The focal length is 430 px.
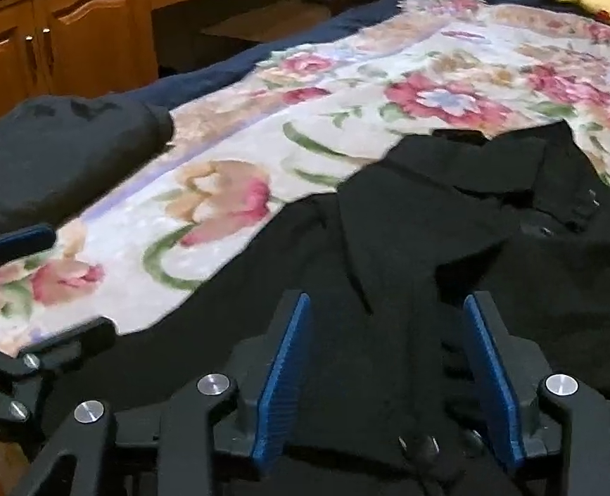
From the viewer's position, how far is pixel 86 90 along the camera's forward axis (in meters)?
0.978

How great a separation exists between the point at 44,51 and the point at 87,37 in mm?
122

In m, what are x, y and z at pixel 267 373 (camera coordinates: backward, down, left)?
(-0.089, 0.026, 0.008)

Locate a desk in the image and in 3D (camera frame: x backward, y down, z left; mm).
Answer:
(39, 23), at (-799, -470, 641)

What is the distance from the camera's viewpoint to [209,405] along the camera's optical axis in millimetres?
80

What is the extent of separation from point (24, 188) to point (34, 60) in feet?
2.063

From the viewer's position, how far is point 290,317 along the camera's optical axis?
4.30 inches

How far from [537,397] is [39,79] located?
1.111 m

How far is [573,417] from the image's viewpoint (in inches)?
2.56

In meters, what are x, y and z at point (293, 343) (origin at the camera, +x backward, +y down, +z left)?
(-0.103, 0.022, 0.003)

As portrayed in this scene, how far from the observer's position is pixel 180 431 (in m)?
0.073

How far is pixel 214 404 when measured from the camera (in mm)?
80

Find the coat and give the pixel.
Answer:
(531, 248)

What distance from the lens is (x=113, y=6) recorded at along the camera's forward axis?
931mm

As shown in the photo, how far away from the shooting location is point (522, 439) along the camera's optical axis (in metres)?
0.068
